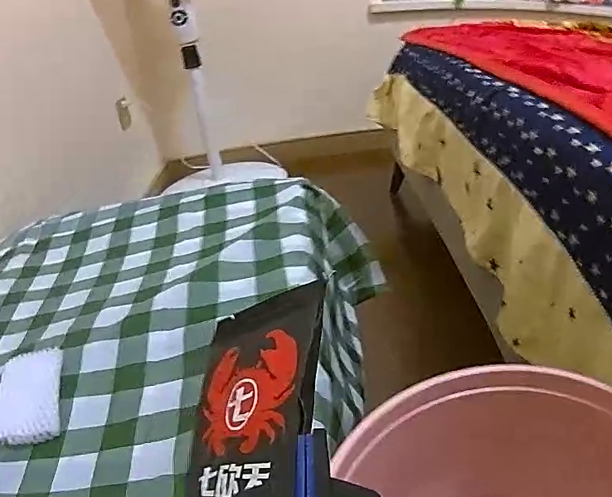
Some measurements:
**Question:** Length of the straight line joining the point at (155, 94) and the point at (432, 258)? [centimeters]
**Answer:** Approximately 102.5 centimeters.

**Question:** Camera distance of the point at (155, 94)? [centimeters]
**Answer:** Approximately 154.7 centimeters.

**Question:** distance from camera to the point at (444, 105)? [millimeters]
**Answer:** Approximately 738 millimeters.

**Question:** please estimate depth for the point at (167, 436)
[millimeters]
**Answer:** Approximately 302 millimeters.

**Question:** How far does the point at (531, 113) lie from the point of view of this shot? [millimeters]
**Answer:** Approximately 473 millimeters.

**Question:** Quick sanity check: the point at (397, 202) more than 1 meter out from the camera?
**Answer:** Yep.

